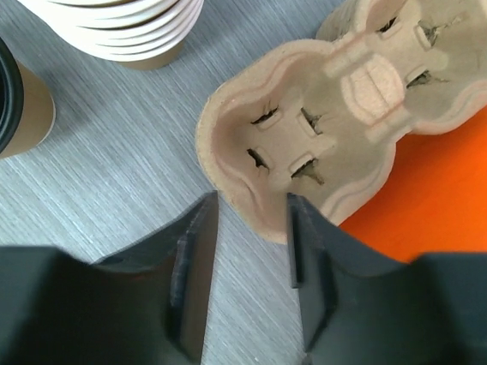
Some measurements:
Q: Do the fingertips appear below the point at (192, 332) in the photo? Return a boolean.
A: False
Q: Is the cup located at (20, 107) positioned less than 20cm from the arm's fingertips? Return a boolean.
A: True
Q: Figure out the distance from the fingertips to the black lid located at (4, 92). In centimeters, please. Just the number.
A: 13.6
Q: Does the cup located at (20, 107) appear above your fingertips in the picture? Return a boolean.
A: True
